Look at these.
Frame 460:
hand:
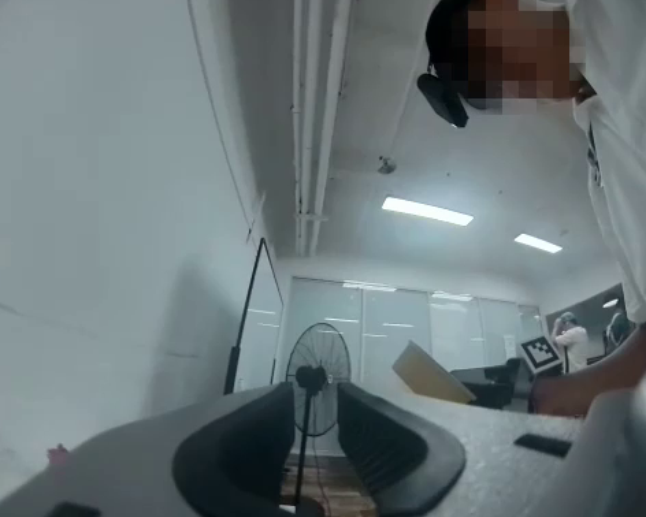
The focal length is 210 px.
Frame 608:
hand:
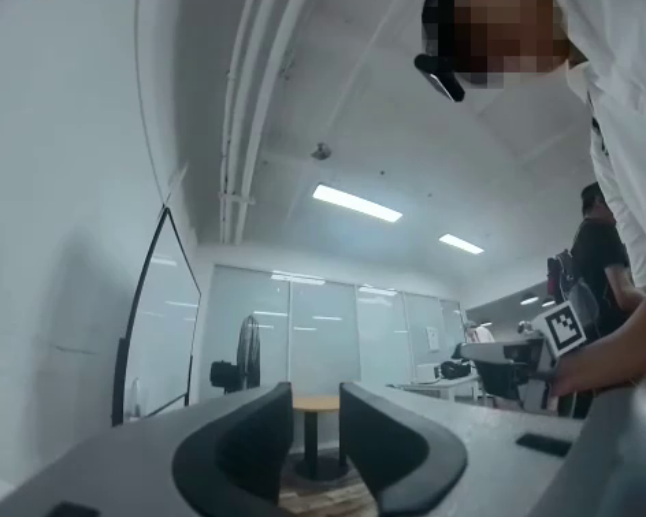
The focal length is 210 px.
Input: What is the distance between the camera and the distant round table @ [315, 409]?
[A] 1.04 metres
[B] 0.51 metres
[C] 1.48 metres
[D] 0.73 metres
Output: [C]
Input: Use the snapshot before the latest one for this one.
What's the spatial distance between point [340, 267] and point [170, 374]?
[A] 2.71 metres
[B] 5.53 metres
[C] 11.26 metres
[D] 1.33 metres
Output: [A]
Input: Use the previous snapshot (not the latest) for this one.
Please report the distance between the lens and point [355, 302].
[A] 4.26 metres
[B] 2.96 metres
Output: [B]
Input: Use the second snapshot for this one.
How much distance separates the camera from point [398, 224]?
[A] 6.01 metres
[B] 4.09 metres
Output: [B]
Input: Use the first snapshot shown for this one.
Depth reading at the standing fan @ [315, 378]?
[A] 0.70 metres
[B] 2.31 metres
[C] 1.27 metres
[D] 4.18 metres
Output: [C]
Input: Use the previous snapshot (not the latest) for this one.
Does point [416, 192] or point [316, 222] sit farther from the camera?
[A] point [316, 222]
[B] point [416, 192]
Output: [B]
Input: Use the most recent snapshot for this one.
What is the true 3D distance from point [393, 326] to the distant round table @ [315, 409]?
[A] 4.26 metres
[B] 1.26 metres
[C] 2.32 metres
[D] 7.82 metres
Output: [C]
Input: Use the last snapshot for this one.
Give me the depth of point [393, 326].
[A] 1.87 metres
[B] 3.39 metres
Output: [B]
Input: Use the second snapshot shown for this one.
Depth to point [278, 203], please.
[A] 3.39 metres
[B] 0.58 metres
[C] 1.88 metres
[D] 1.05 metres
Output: [A]
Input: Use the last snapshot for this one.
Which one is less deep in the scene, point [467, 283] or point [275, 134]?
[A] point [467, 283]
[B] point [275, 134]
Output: [B]
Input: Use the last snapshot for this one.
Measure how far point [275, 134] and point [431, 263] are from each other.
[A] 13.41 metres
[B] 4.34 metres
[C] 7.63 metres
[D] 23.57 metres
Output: [B]
